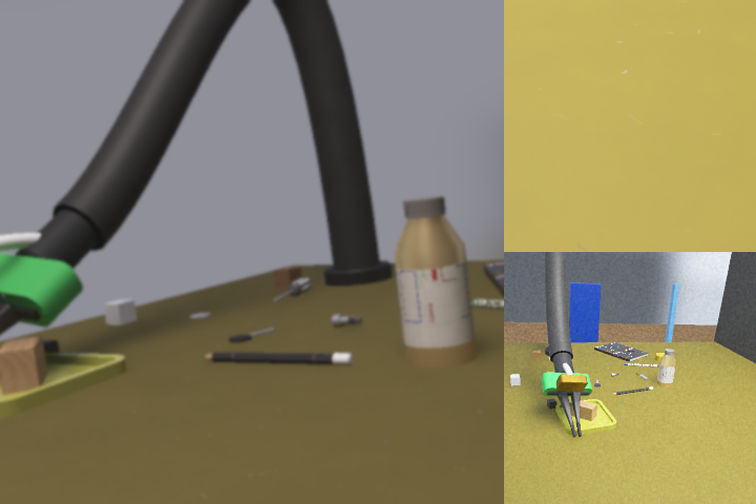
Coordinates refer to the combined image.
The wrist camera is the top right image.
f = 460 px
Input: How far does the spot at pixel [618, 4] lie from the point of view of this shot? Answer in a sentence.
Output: The distance between the camera and the spot at pixel [618, 4] comes out to 29.0 cm.
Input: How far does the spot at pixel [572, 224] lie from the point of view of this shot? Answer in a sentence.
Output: The distance between the camera and the spot at pixel [572, 224] comes out to 14.0 cm.
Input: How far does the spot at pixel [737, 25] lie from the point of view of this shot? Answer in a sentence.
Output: The distance between the camera and the spot at pixel [737, 25] comes out to 28.1 cm.
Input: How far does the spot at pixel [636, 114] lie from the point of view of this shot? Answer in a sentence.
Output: The distance between the camera and the spot at pixel [636, 114] comes out to 19.1 cm.
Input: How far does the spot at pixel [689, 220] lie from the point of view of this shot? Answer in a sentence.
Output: The distance between the camera and the spot at pixel [689, 220] comes out to 14.3 cm.
